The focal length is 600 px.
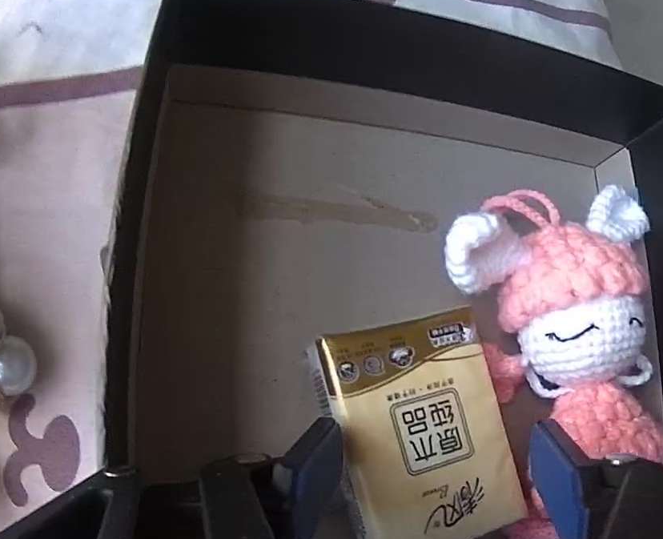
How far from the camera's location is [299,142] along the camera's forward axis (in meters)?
0.222

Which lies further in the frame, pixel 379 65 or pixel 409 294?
pixel 409 294

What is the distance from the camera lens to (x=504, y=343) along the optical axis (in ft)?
0.689

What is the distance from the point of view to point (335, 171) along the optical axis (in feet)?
0.730

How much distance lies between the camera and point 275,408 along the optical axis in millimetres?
195

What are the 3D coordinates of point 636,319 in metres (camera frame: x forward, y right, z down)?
(0.182, 0.102, 0.017)

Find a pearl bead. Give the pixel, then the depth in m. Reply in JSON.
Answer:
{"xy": [13, 366], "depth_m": 0.169}

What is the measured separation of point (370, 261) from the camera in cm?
21.7

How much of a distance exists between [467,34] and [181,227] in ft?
0.379

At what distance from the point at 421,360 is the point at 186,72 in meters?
0.125

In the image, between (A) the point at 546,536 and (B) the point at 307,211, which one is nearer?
(A) the point at 546,536

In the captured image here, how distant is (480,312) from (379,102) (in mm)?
87

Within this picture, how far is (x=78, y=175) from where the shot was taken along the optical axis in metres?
0.202

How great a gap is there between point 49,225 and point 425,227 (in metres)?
0.140

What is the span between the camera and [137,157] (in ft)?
0.484

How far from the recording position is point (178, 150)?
20.9 centimetres

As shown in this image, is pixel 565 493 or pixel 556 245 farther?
pixel 556 245

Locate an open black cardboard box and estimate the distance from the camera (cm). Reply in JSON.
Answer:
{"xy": [416, 94], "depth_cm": 21.4}

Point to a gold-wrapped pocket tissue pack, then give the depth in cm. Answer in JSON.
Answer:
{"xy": [424, 431], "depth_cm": 17.7}

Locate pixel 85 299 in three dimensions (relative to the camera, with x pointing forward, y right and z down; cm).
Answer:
(19.2, -8.4, 0.9)
